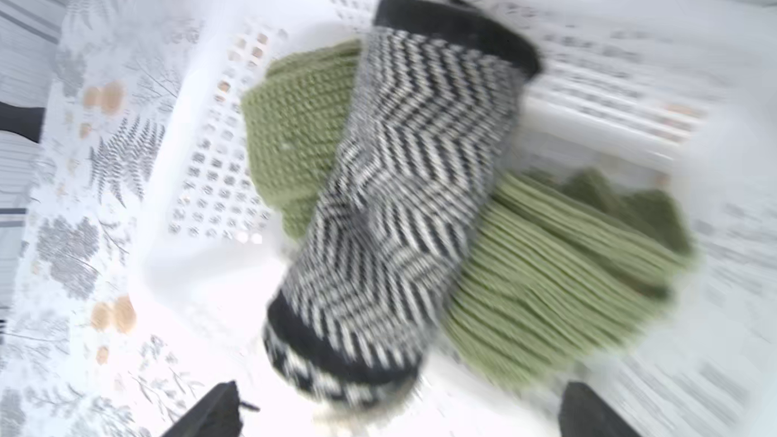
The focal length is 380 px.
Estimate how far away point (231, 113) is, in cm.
27.9
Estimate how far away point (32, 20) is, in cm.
54.1
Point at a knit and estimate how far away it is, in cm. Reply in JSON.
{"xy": [574, 263], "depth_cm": 19.5}
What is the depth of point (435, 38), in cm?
18.7
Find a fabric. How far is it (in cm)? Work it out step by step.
Location: (444, 70)
Edge pixels: (320, 400), (470, 7)
Span in the image = sqrt((470 - 320)**2 + (400 - 7)**2) = 421 px
True span ~ 20.1 cm
Distance from the camera = focal length * true span / span in the image = 380 * 20.1 / 421 = 18.1 cm
